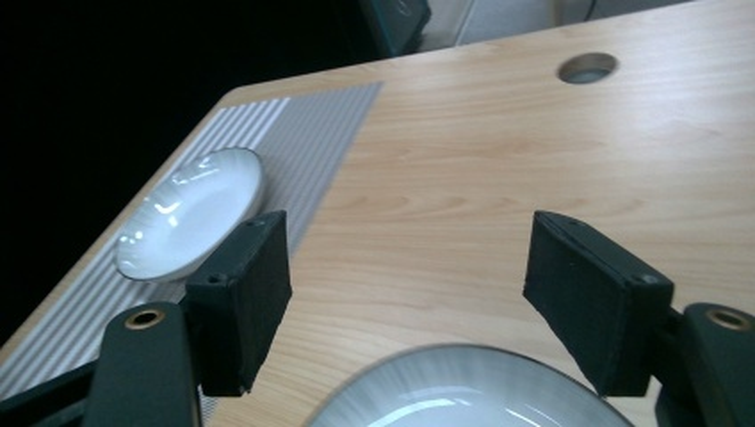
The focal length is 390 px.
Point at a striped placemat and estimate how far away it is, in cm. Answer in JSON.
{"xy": [300, 128], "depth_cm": 48.9}
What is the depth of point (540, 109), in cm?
34.1
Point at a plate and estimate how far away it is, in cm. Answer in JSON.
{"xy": [203, 200], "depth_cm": 46.4}
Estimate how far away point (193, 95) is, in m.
0.924
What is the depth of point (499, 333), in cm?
23.1
